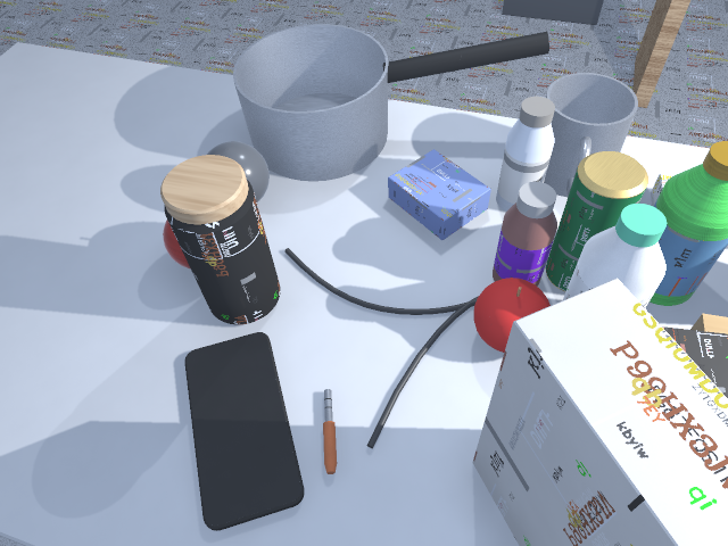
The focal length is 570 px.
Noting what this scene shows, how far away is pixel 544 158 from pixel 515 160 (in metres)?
0.026

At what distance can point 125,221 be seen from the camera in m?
0.625

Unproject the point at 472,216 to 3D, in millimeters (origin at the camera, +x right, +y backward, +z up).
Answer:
(113, -595, 59)

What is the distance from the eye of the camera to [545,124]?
1.704 ft

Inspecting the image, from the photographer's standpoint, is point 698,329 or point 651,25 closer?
point 698,329

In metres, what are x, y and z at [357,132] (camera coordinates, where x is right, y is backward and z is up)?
(-0.007, -0.612, 0.151)

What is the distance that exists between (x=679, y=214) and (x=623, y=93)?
0.610ft

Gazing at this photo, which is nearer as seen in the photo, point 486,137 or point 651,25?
point 486,137

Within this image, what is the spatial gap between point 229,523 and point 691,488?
1.030 ft

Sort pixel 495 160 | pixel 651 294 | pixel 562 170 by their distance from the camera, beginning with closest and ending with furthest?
pixel 651 294
pixel 562 170
pixel 495 160

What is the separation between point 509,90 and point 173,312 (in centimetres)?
176.8

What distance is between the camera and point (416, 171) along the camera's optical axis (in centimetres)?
60.5

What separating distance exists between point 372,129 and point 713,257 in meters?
0.352

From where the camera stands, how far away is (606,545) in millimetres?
274

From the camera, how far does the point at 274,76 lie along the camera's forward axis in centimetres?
70.2

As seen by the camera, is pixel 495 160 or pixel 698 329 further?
pixel 495 160

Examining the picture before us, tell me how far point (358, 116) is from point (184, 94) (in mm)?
297

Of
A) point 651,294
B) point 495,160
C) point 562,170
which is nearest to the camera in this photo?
point 651,294

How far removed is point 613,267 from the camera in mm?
412

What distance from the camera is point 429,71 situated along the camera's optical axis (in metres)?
0.611

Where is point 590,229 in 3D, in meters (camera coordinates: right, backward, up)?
(0.185, -0.464, 0.036)

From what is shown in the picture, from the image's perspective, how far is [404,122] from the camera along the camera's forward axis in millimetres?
705

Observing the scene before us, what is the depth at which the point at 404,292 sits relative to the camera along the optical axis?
54.7 cm
